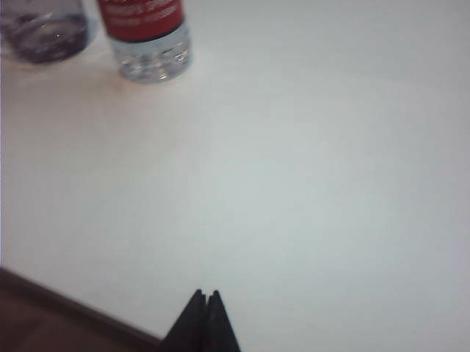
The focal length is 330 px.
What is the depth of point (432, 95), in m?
0.25
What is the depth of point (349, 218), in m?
0.18
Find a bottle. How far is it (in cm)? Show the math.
Position in the image: (147, 31)
Edges: (110, 41), (189, 41)
Apparent size = 189 − 110 = 79 px
True size ≈ 5.9 cm
Depth = focal length × true size ÷ apparent size = 330 × 5.9 ÷ 79 = 24.6 cm
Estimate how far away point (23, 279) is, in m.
0.17
